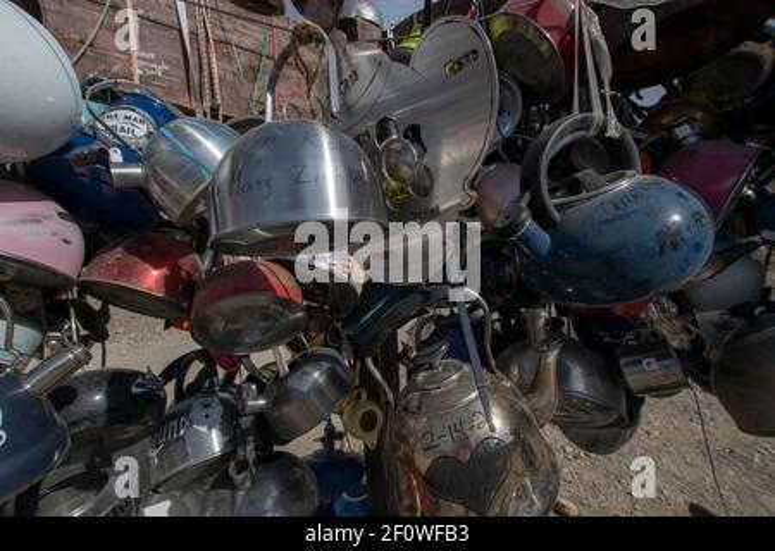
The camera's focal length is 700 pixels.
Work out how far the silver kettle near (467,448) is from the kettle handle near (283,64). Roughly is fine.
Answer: 0.54m.
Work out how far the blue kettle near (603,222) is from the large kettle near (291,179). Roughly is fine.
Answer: 0.34m.
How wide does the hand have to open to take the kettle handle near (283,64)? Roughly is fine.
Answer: 0.11m.
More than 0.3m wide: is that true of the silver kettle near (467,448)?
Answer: No.
